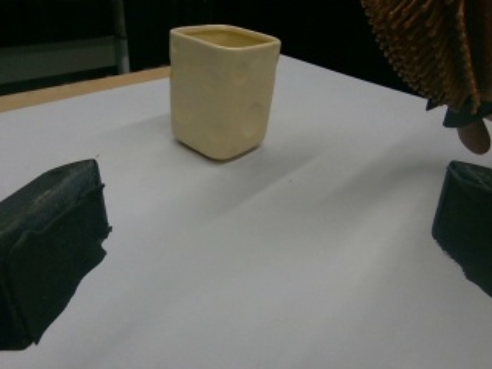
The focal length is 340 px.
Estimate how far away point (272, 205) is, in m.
0.287
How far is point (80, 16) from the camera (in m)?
1.646
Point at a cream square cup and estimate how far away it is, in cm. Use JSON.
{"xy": [225, 57], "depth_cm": 26.9}
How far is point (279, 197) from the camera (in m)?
0.298
